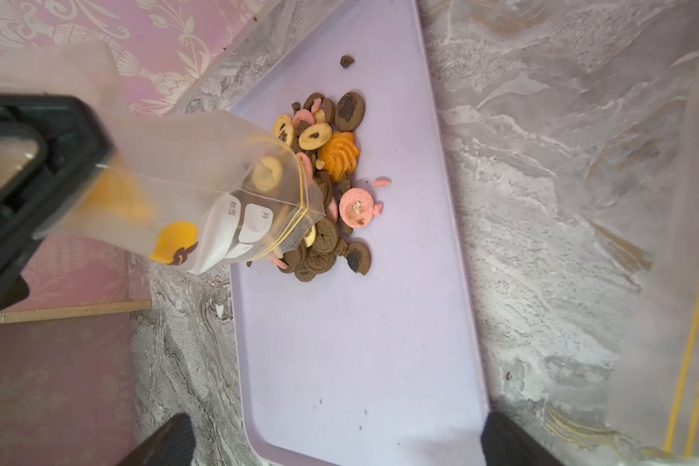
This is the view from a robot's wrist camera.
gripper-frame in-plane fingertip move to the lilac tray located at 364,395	right by 24mm and down by 118mm
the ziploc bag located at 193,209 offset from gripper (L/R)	left by 60mm
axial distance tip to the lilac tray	114mm
